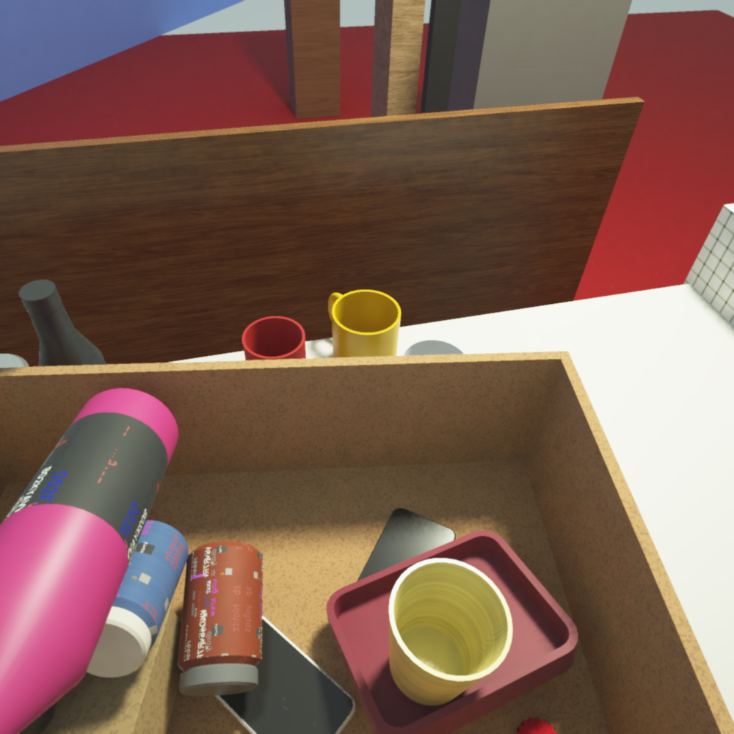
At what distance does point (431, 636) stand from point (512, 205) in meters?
0.821

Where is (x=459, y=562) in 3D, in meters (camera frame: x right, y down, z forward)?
(0.073, 0.154, 0.471)

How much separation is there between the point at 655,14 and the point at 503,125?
526.0 cm

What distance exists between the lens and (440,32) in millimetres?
2479

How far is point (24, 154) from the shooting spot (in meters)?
0.827

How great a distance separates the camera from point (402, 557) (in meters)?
0.599

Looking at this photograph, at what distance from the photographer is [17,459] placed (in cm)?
62.7

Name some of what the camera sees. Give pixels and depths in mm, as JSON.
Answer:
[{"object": "jar", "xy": [141, 601], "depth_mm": 436}, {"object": "cup", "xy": [445, 630], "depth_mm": 509}]

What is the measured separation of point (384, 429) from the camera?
2.087 feet

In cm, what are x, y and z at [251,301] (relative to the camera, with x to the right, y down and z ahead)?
(-21.4, -12.1, 110.3)

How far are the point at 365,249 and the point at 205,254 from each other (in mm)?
280

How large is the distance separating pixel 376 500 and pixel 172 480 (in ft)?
0.749

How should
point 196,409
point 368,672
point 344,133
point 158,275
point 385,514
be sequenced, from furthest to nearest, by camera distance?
point 158,275 → point 344,133 → point 385,514 → point 196,409 → point 368,672

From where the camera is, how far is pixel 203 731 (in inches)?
19.46

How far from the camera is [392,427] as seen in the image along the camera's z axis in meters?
0.635

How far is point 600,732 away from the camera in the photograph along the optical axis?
0.503m

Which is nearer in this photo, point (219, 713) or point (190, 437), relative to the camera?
point (219, 713)

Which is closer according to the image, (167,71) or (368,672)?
(368,672)
